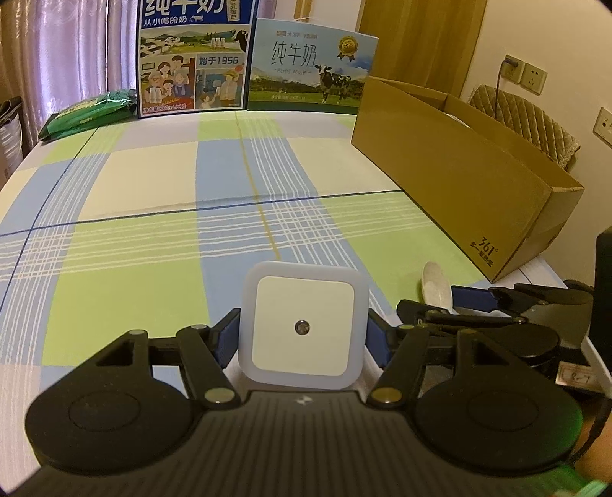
The white square night light near [302, 327] — depth? Use a full sentence. Answer: From where the picture was taken, the white square night light near [302, 327] is about 0.14 m away.
The spoon near [436, 285] — depth? Use a full sentence. Answer: From where the picture was taken, the spoon near [436, 285] is about 0.24 m away.
The spot at [388, 207] — depth? Use a full sentence. Answer: From where the picture was taken, the spot at [388, 207] is about 0.35 m away.
